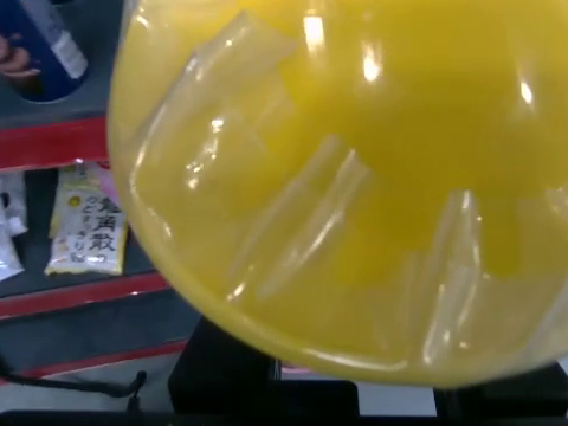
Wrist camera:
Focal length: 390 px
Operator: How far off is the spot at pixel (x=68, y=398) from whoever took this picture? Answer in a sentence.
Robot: Along the camera's viewing axis, the spot at pixel (x=68, y=398) is 1.093 metres out.
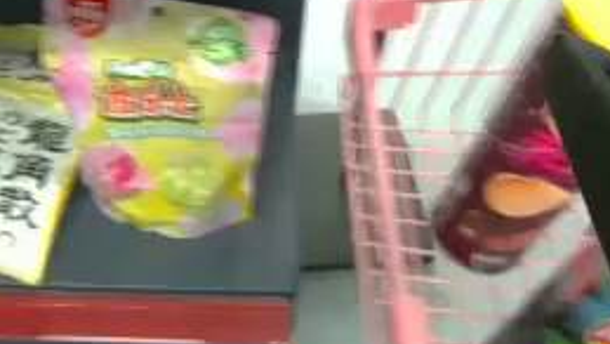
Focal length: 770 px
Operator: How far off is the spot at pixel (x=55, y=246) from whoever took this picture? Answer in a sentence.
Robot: Along the camera's viewing axis, the spot at pixel (x=55, y=246) is 0.626 metres out.
